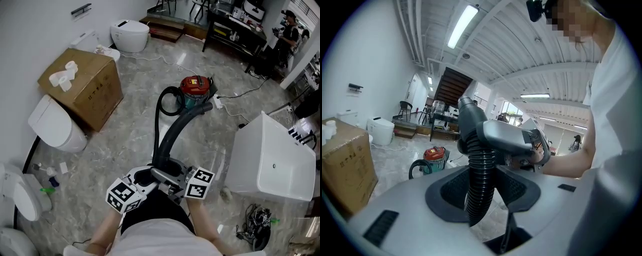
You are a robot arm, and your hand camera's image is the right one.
I'm trying to figure out if the surface at (414, 129) or the ribbed black hose located at (482, 162) is closer to the camera. Which?
It looks like the ribbed black hose located at (482, 162) is nearer.
Please compute the straight-line distance between the ribbed black hose located at (482, 162) and the surface at (519, 88).
Close to 3.74 m.
Please report how much more distance separates the camera from the surface at (537, 101) than from the surface at (421, 124).
0.52 m, approximately.
The surface at (432, 157) and the surface at (519, 88): which one is nearer to the camera?
the surface at (432, 157)
The surface at (447, 91) is how far from the camera?
Estimated at 3.61 m.
Find the depth of the surface at (504, 72).
The depth is 2.21 m.
